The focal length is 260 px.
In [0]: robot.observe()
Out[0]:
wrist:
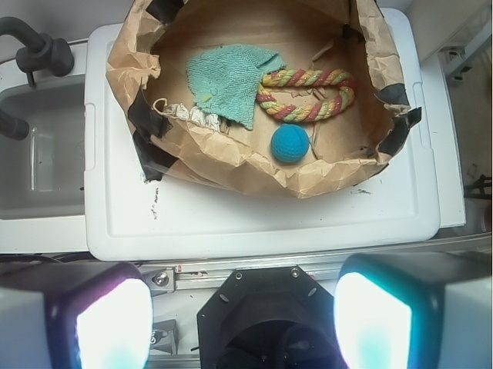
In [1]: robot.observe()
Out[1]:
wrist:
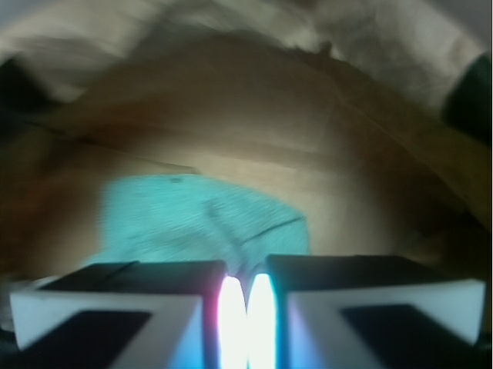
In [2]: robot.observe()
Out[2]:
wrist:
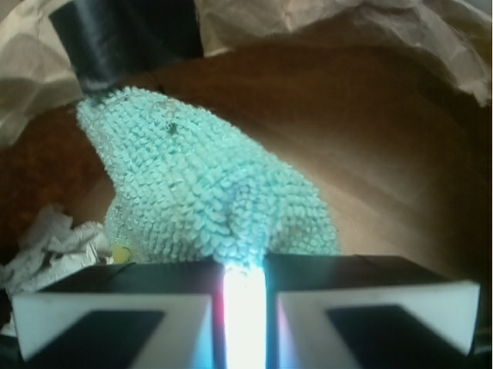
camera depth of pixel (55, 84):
6.3 cm
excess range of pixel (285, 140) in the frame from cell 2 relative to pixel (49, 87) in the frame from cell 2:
8.1 cm
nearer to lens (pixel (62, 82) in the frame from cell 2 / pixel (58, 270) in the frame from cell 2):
pixel (62, 82) in the frame from cell 2
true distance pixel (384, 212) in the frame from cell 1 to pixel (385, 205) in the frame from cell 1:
0.3 cm
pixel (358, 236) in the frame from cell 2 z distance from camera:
13.8 cm
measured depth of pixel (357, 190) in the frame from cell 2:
14.0 cm
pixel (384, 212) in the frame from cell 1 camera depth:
12.4 cm
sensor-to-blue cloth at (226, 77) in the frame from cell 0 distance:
28.4 cm
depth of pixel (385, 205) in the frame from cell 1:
12.5 cm
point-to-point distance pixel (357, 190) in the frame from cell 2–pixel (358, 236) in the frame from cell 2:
2.6 cm
